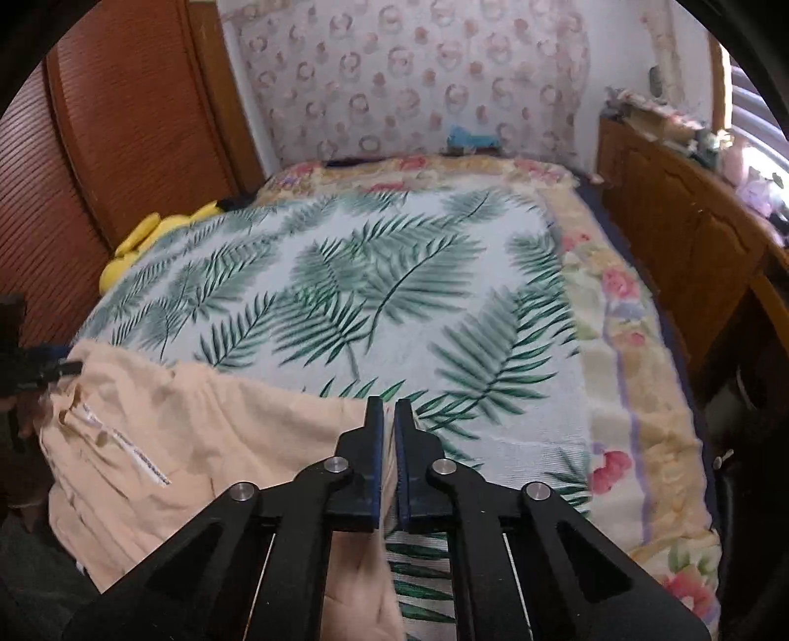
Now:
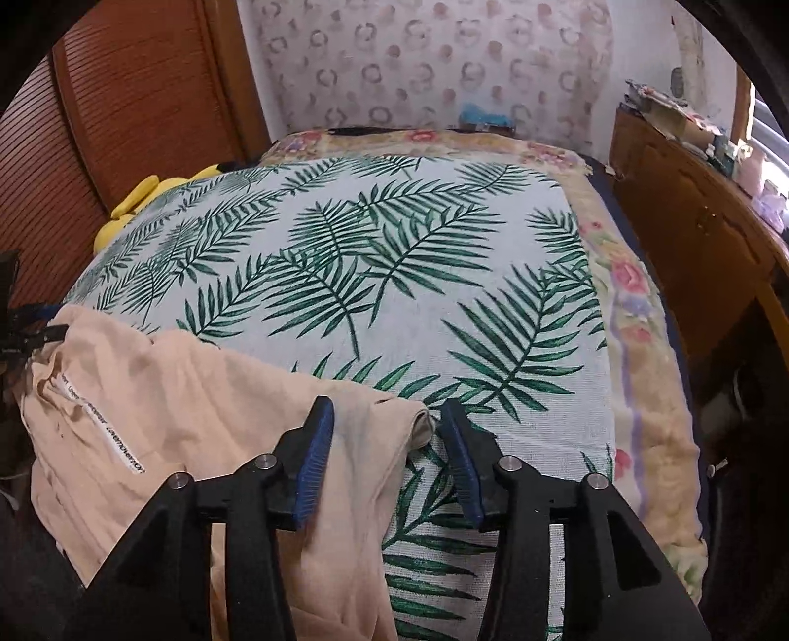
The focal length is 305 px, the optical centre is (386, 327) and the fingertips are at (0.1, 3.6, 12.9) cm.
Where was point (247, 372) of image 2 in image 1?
[263, 396]
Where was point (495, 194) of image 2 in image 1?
[477, 221]
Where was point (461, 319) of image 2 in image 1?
[447, 340]
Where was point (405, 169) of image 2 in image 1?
[393, 204]
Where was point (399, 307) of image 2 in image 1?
[392, 334]
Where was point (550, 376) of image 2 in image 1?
[525, 384]
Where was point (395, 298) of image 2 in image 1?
[388, 326]
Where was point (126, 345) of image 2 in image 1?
[147, 377]
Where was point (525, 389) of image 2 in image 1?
[504, 396]
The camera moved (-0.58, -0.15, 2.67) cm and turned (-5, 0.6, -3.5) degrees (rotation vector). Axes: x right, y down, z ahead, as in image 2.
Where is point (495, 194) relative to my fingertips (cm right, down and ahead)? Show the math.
In image 1: (477, 221)
Lens distortion: too large to triangulate
Depth ≈ 25.1 cm
Right of the camera ≈ 10.2 cm
Down from the camera ≈ -12.4 cm
From the fingertips = (right, down, depth) - fingertips = (10.2, -12.4, 25.1) - (0.1, 3.6, 12.9) = (10.1, -16.0, 12.2) cm
If I closed now, would that point be between the fingertips? no
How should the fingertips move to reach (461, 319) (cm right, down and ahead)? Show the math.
In image 1: (447, 340)
Lens distortion: too large to triangulate
Depth ≈ 16.8 cm
Right of the camera ≈ 4.3 cm
Down from the camera ≈ -0.5 cm
From the fingertips = (right, down, depth) - fingertips = (4.3, -0.5, 16.8) - (0.1, 3.6, 12.9) = (4.2, -4.1, 3.9) cm
If I closed now, would that point be between the fingertips? no
